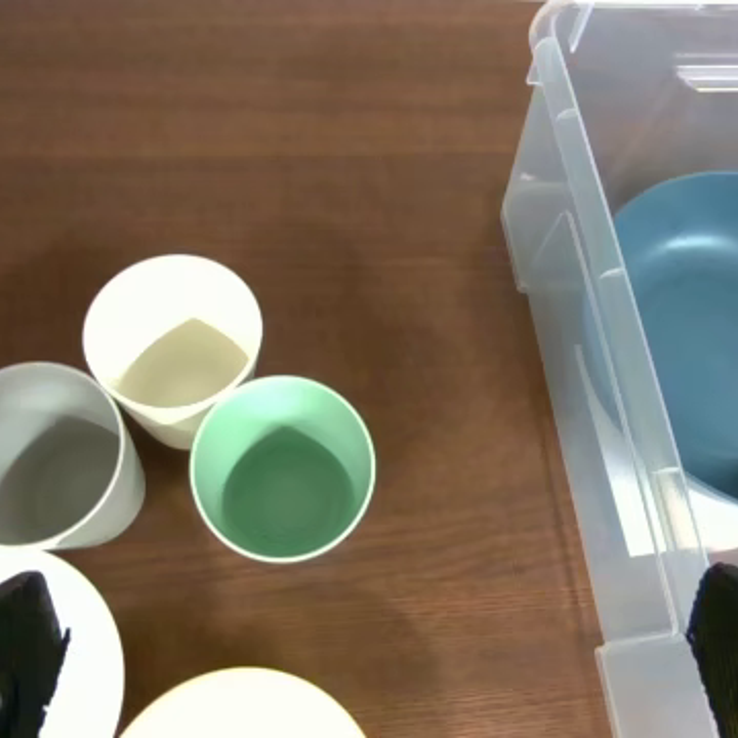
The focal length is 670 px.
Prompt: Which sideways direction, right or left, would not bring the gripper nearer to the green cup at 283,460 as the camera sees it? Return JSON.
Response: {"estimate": "right"}

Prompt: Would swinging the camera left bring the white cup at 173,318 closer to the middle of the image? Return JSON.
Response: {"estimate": "yes"}

